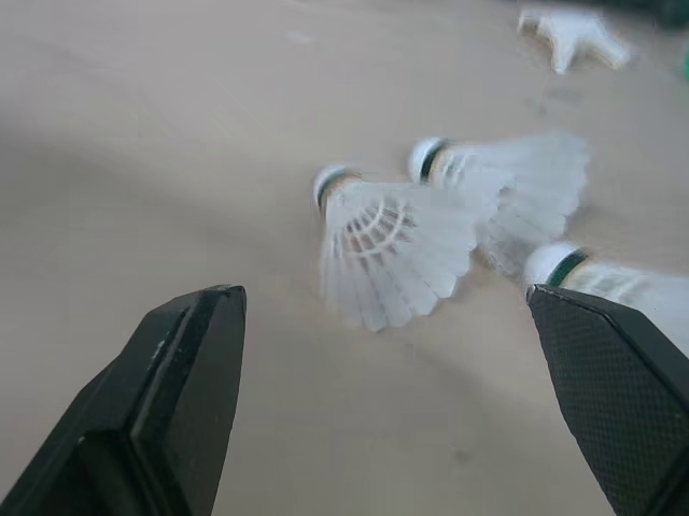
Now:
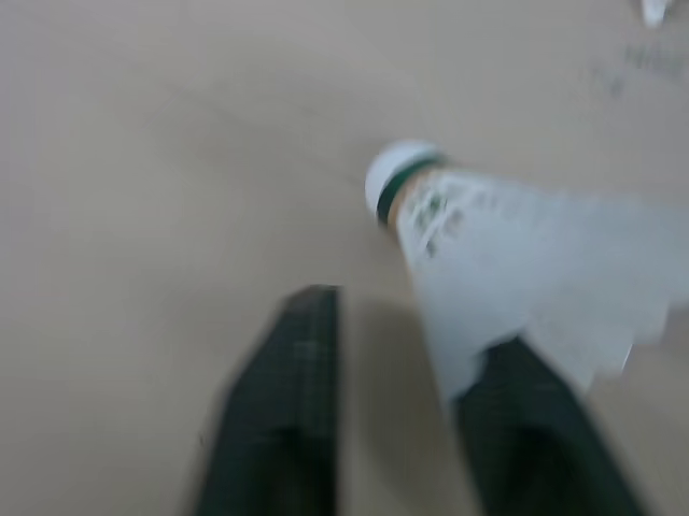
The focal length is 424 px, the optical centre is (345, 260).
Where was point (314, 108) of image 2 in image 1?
[368, 128]
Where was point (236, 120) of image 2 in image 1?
[326, 137]
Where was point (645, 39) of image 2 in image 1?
[555, 83]
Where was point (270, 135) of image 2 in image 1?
[347, 143]
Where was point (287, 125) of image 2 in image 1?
[356, 138]
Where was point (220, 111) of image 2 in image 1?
[315, 133]
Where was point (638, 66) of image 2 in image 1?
[553, 97]
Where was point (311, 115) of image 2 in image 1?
[368, 132]
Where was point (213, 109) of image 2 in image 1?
[311, 132]
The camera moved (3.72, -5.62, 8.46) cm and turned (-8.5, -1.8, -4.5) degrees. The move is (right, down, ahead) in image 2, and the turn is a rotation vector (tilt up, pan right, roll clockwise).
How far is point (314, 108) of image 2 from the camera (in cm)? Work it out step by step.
Same point in image 1: (368, 128)
Lens distortion: small
Without the rotation = (368, 128) rotated by (8.5, 1.8, 4.5) degrees = (397, 58)
Disparity in x = 397 − 314 = 83 px
Pixels from centre = 397 − 345 = 52 px
Depth = (focal length × move right − pixels from centre × move ahead) ÷ disparity = (424 × 3.72 − 52 × 8.46) ÷ 83 = (1577.28 − 439.92) ÷ 83 = 1137.36 ÷ 83 = 13.7 cm
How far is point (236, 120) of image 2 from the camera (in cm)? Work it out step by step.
Same point in image 1: (326, 137)
Lens distortion: small
Without the rotation = (326, 137) rotated by (8.5, 1.8, 4.5) degrees = (351, 65)
Disparity in x = 351 − 236 = 115 px
Pixels from centre = 351 − 345 = 6 px
Depth = (focal length × move right − pixels from centre × move ahead) ÷ disparity = (424 × 3.72 − 6 × 8.46) ÷ 115 = (1577.28 − 50.76) ÷ 115 = 1526.52 ÷ 115 = 13.3 cm
